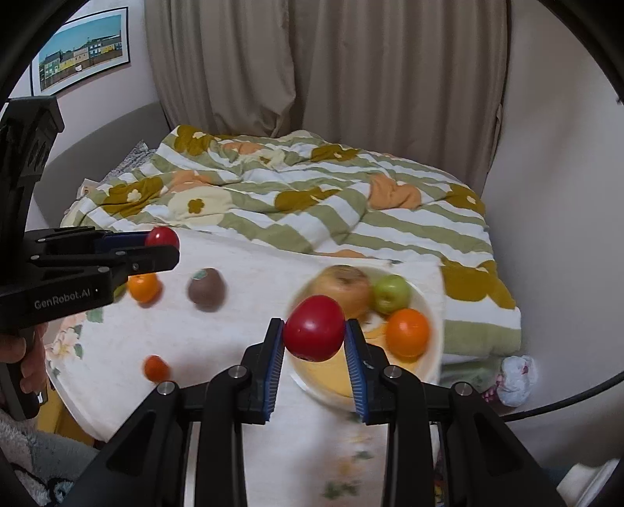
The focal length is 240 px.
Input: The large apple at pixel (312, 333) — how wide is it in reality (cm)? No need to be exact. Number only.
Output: 3
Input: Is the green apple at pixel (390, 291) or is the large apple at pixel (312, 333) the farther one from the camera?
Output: green apple
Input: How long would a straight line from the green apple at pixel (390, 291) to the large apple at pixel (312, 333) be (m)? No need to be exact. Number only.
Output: 0.21
